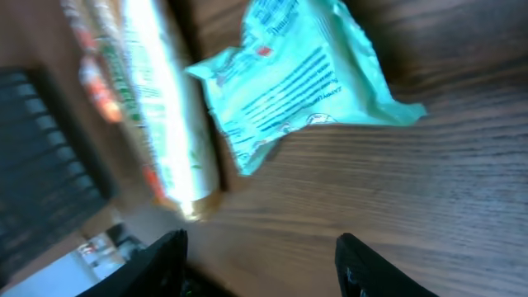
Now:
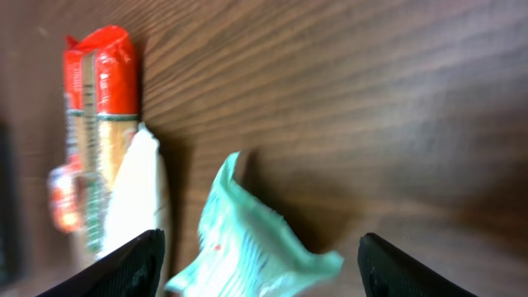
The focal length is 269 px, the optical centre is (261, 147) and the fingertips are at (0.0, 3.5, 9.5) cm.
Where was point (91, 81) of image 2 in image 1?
out of view
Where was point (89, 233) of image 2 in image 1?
[127, 105]
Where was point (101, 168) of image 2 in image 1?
[106, 24]
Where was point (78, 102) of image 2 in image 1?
out of view
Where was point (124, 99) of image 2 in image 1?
out of view
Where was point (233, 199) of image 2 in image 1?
out of view
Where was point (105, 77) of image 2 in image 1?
out of view
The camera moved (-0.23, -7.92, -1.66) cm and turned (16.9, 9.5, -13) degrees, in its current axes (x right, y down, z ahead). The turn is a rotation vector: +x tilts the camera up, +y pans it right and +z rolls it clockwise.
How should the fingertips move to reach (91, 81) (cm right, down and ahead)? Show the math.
In image 1: out of view, so can't triangulate
Estimated depth ≈ 21.1 cm
Right of the camera ≈ -13.5 cm
Down from the camera ≈ -5.2 cm
Offset = (right, down, depth) - fingertips = (-13.5, -5.2, 21.1) - (0.0, 3.5, 9.5) = (-13.5, -8.7, 11.6) cm
Between the fingers? no
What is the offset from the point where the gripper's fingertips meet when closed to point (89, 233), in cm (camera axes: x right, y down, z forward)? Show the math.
In image 1: (127, 105)
Lens distortion: small
Without the rotation = (127, 105) rotated by (-16.9, -9.5, 13) degrees = (75, 147)
Parallax in y = 147 - 233 = -86 px
Pixels from centre = 147 - 147 = 0 px
Depth = (focal length * move down - pixels from centre * move ahead) / parallax = (269 * (-7.92) - 0 * (-1.66)) / (-86) = (-2130.48 - 0) / (-86) = -2130.48 / (-86) = 24.8 cm
Right of the camera ≈ -16.1 cm
Down from the camera ≈ 8.0 cm
Offset = (right, down, depth) - fingertips = (-16.1, 8.0, 24.8) - (0.0, 3.5, 9.5) = (-16.1, 4.5, 15.3) cm
Between the fingers? no
